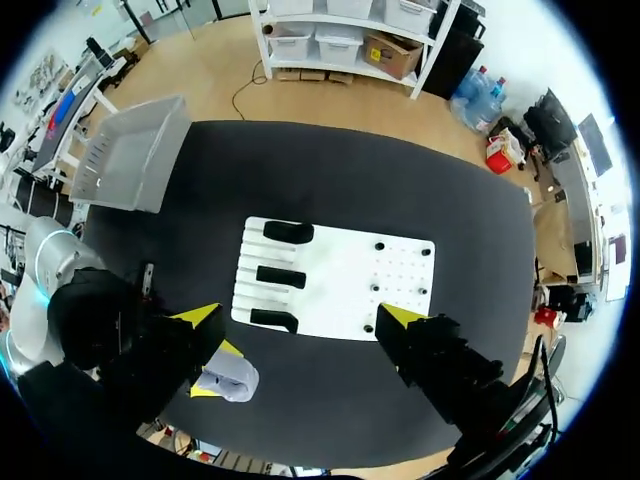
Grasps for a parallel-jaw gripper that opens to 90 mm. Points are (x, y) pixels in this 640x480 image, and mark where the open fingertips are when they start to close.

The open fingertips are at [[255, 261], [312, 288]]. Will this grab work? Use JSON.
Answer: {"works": true}

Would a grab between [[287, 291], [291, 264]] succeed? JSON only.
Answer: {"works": true}

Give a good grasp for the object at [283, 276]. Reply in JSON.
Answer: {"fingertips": [[280, 291], [285, 261]]}

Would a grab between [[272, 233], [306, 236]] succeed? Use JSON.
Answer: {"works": false, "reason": "too_narrow"}

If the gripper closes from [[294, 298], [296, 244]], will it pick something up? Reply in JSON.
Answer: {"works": false, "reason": "finger_hits_object"}

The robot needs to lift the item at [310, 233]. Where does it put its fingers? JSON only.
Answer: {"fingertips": [[286, 251], [292, 218]]}

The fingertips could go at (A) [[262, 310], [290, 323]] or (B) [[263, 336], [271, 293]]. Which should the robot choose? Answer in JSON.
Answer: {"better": "B", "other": "too_narrow"}

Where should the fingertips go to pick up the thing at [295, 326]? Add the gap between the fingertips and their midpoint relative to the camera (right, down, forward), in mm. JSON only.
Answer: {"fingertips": [[274, 331], [278, 302]], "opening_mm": 42, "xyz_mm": [-43, 115, 272]}

